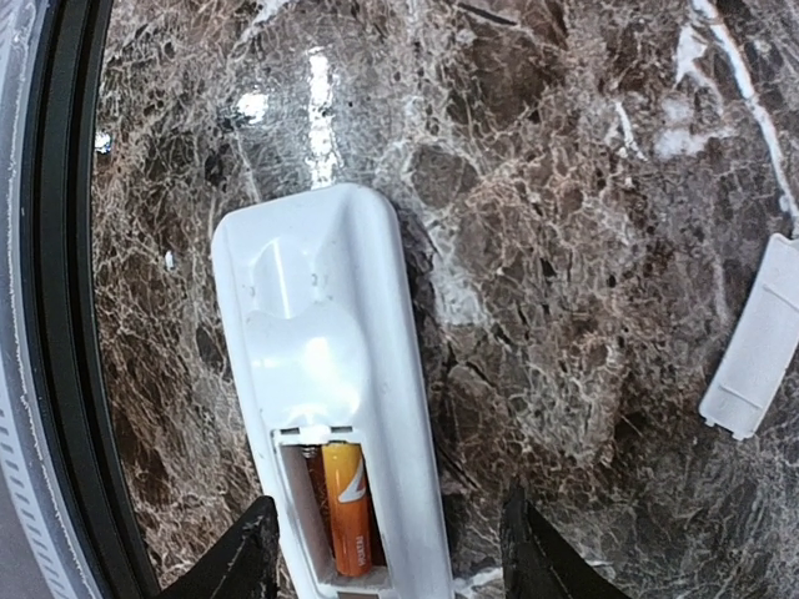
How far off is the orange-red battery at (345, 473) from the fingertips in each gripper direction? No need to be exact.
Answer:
Left 0.01 m, up 0.01 m, forward 0.01 m
